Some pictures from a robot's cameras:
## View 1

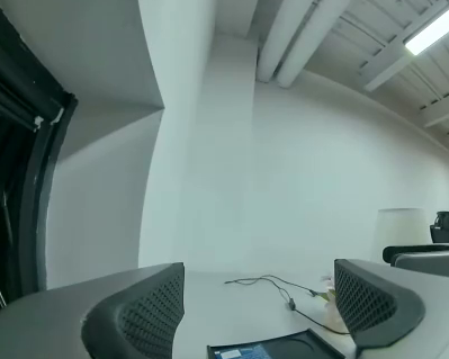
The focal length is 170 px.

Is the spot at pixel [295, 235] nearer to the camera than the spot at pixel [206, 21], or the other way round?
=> spot at pixel [206, 21]
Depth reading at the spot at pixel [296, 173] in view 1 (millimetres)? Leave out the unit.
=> 1280
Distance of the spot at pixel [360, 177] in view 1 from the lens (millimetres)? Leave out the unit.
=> 1345
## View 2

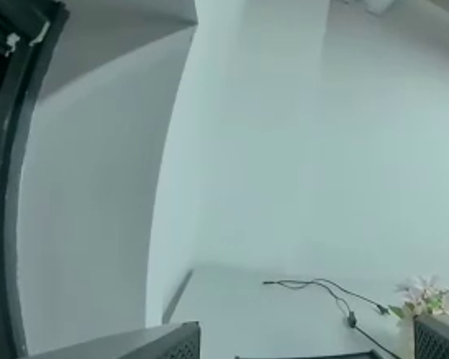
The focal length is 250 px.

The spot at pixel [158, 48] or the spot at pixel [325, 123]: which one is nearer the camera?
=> spot at pixel [158, 48]
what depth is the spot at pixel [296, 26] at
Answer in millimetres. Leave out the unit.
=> 1026
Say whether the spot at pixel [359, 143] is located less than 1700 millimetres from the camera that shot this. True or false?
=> true
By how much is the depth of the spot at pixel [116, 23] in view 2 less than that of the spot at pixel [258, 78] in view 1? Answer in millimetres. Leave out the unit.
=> 990
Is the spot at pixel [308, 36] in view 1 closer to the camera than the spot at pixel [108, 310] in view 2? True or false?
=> false
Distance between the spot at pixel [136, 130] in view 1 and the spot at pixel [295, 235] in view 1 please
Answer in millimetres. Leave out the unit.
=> 1222
